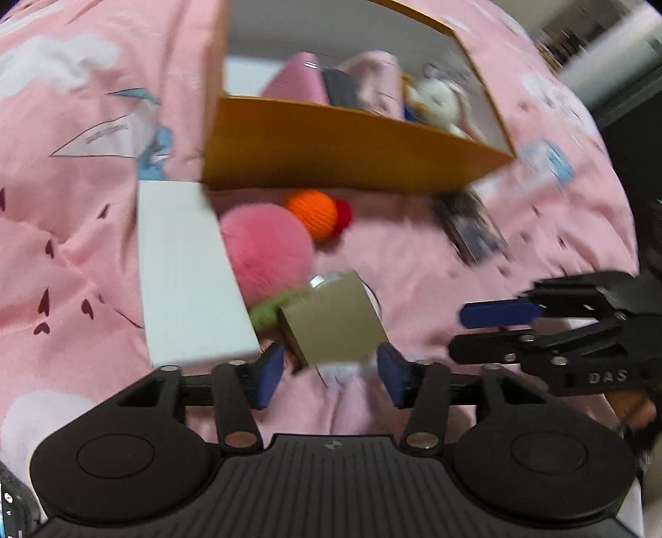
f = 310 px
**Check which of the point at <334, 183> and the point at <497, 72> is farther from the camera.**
The point at <497, 72>.

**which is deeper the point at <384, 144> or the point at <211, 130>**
The point at <384, 144>.

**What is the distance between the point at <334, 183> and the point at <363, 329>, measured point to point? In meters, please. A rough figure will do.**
0.14 m.

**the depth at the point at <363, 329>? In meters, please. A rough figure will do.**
0.21 m.

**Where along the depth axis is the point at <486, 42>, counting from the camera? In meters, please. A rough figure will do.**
0.42 m.

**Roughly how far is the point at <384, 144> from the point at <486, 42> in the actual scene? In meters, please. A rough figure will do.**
0.48 m.

